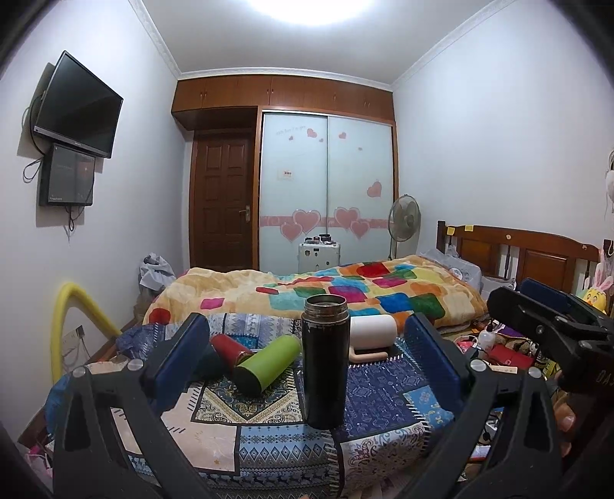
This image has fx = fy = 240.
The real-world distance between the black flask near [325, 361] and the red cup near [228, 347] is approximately 26cm.
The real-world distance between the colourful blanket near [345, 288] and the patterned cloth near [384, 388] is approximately 71cm.
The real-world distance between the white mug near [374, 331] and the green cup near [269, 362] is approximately 25cm.
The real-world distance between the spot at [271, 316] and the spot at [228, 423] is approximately 48cm.
